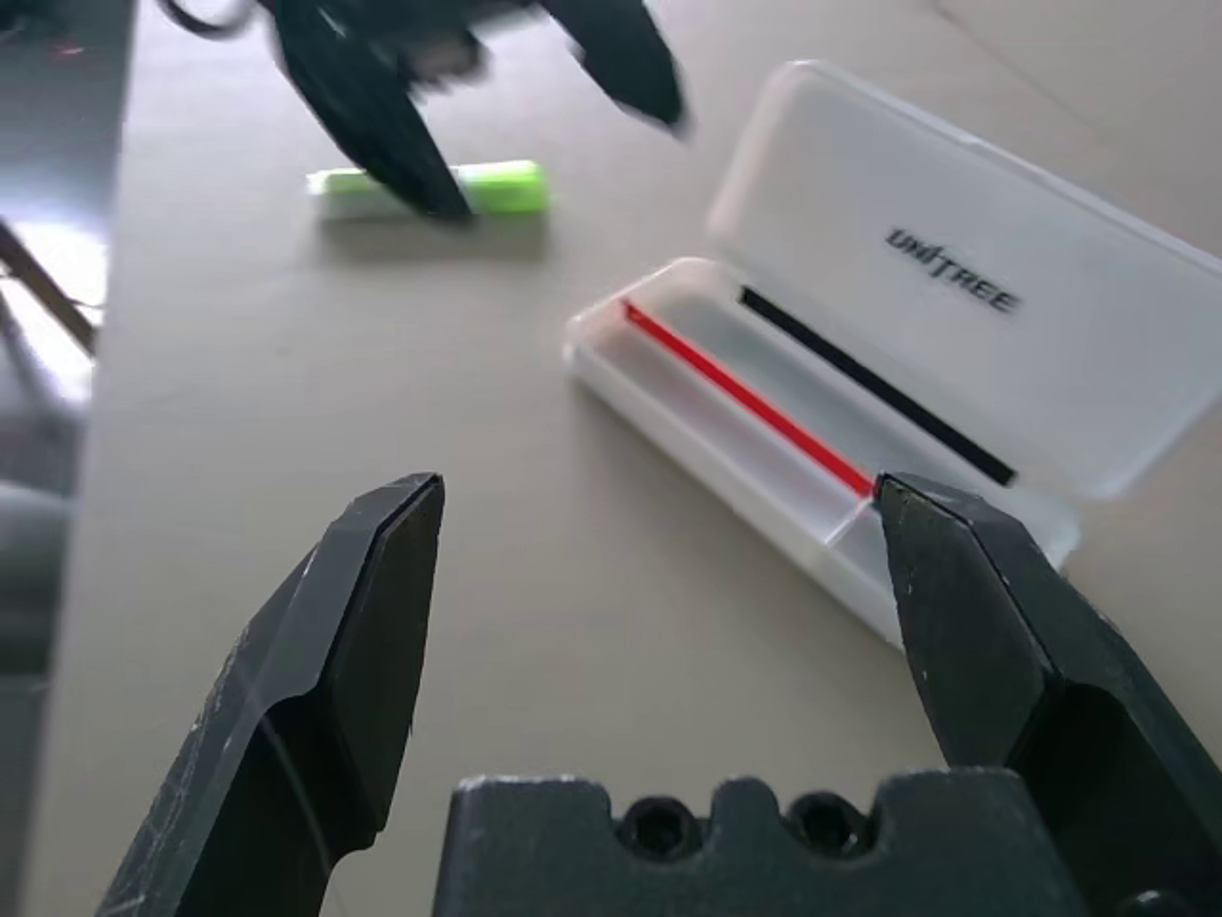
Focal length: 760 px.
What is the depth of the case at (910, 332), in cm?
29.7
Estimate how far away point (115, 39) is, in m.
1.943
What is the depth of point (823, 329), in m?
0.318
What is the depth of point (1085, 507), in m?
0.290
